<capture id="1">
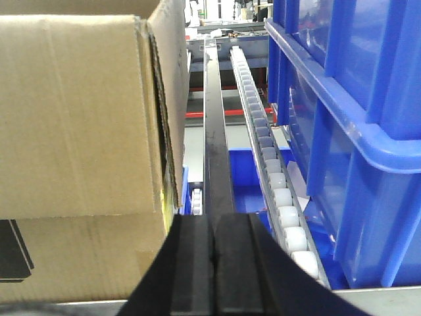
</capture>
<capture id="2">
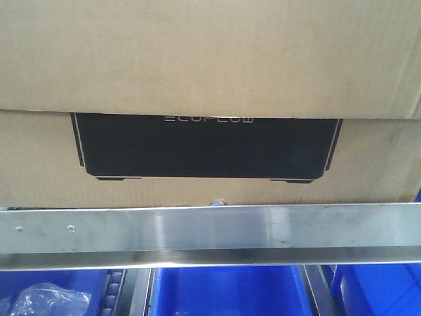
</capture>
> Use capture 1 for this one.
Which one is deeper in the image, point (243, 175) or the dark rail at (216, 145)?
Point (243, 175)
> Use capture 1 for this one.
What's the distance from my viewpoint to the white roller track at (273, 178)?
46.5 centimetres
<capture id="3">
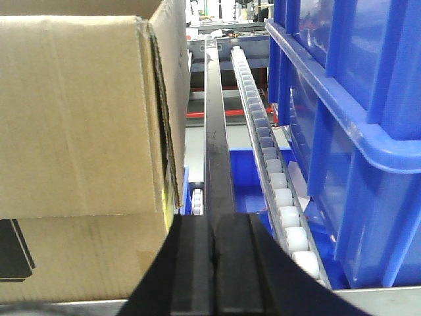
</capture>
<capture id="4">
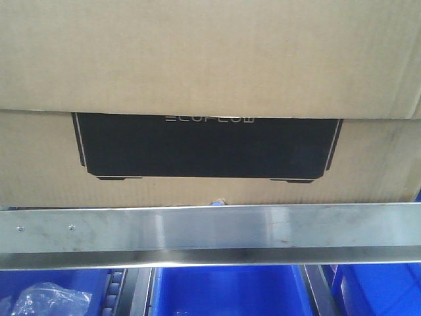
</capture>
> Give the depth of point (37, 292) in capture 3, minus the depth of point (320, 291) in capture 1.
21.5 centimetres
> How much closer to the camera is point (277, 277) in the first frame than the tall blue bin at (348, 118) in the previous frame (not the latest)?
17.8 centimetres
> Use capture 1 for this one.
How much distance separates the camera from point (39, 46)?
16.9 centimetres
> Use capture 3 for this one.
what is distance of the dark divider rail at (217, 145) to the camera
50.1 centimetres
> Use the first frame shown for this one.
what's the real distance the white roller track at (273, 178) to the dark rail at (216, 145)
9.9 centimetres
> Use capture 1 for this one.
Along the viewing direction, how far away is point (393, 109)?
22.2 centimetres
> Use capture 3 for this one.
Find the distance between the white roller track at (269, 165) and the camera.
49.8 centimetres
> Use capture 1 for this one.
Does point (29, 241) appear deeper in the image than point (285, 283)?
Yes
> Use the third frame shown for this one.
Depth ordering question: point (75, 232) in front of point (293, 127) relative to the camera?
Yes
